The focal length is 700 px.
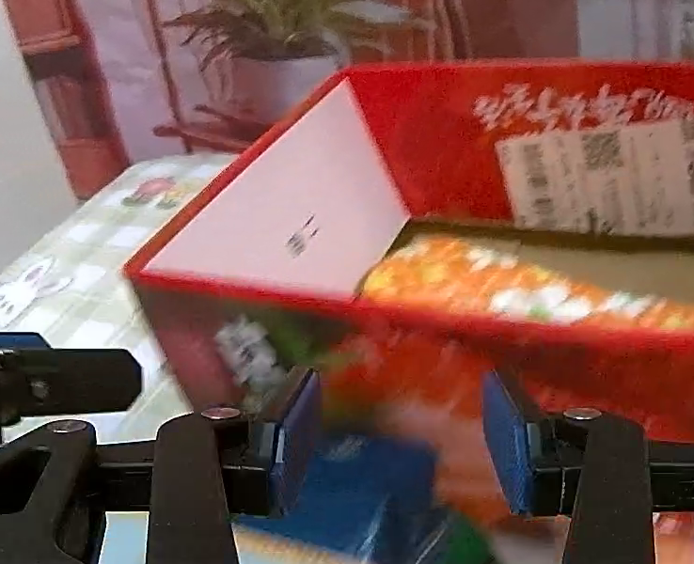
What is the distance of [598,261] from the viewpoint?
42.8 cm

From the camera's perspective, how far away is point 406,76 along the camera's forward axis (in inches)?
17.29

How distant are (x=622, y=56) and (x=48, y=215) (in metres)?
1.069

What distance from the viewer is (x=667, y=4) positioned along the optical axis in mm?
515

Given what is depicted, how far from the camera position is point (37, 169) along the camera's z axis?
1215 millimetres

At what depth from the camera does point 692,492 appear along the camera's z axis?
7.9cm

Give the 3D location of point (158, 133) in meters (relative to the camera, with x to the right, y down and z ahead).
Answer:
(-0.270, -0.206, 0.962)

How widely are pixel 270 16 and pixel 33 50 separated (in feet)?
1.615

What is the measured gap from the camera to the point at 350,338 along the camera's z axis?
26.0 cm

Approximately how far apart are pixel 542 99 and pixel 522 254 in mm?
105

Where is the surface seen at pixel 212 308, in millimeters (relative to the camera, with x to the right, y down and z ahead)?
(-56, 11, 289)

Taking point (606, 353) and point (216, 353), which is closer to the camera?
point (606, 353)

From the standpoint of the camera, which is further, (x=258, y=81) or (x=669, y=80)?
(x=258, y=81)

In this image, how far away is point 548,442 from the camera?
0.305 ft

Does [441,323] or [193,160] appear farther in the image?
[193,160]

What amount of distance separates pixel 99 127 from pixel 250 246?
30.27 inches

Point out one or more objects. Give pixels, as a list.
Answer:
- blue packet [358, 485]

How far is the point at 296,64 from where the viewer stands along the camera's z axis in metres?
0.772
